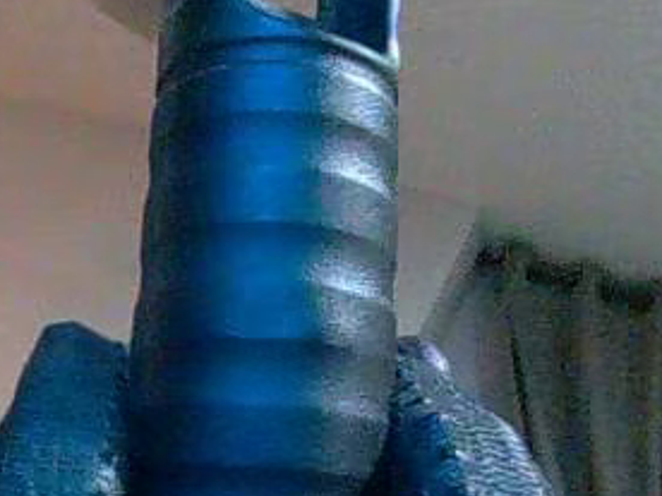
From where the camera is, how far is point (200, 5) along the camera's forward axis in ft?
0.296

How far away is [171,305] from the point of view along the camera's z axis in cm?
8.1

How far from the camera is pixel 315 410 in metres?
0.077

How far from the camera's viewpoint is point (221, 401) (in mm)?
78

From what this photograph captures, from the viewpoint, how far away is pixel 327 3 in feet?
0.311

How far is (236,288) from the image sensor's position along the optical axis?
7.9 cm

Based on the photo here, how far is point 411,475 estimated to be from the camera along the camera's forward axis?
0.074m

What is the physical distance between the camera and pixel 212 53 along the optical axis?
0.088m
